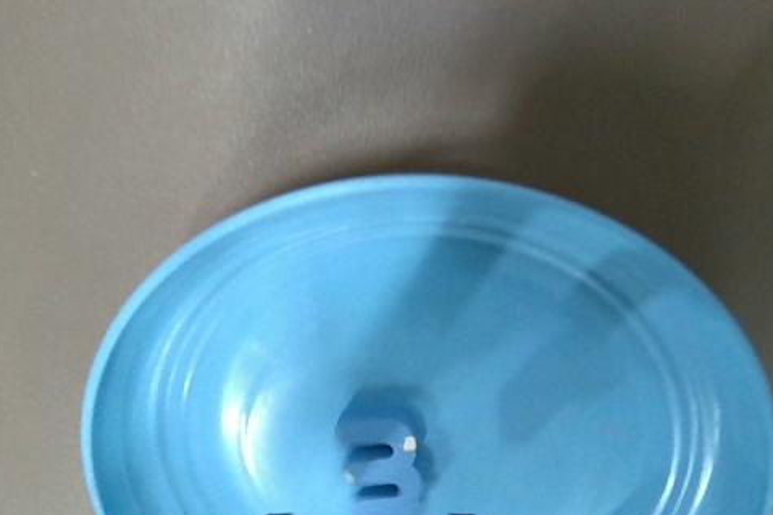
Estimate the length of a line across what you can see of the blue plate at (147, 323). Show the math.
Physical size ≈ 18.6 cm
Edges: (92, 497), (758, 359)
Size in the image = sqrt((758 - 92)^2 + (497 - 359)^2) = 680 px
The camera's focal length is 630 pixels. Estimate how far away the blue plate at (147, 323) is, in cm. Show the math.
Distance from the camera = focal length * physical size / size in the image = 630 * 18.6 / 680 = 17.2 cm
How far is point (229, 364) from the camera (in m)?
0.184
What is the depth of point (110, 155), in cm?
17.0
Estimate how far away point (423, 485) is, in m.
0.196
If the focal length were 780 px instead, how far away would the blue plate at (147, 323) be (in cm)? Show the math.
Distance from the camera = focal length * physical size / size in the image = 780 * 18.6 / 680 = 21.3 cm
